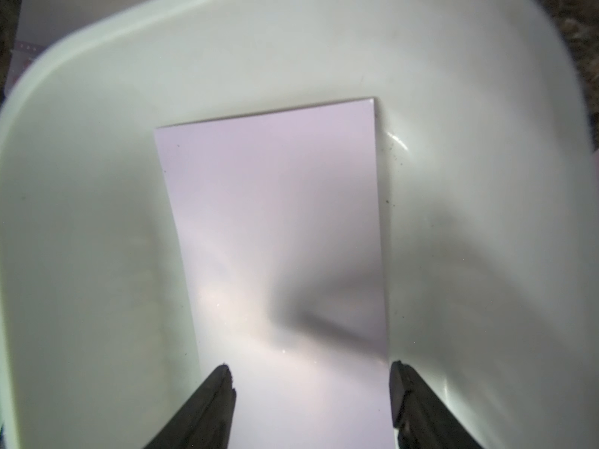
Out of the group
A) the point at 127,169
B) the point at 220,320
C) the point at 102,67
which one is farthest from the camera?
the point at 220,320

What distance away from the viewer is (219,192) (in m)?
0.118

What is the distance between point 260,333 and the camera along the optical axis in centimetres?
12.5

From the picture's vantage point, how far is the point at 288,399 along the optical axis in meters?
0.123

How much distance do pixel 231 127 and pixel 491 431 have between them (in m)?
0.171

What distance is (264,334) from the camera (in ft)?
0.408

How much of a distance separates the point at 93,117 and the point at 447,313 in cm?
15.9

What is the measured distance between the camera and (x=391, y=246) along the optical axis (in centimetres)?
11.2

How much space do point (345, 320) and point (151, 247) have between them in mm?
98

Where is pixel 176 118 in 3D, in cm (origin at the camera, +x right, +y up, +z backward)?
(-5.0, 4.0, -10.6)

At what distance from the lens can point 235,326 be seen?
0.417 feet

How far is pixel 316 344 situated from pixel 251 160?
3.34 inches

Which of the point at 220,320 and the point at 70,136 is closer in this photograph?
the point at 70,136

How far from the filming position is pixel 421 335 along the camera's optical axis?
0.373 ft

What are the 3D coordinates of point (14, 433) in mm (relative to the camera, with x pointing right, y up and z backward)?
(-98, -68, -90)

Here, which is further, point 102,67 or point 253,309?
point 253,309

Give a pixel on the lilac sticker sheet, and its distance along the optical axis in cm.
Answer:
(277, 217), 11.4 cm

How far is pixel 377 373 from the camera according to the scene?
0.113m
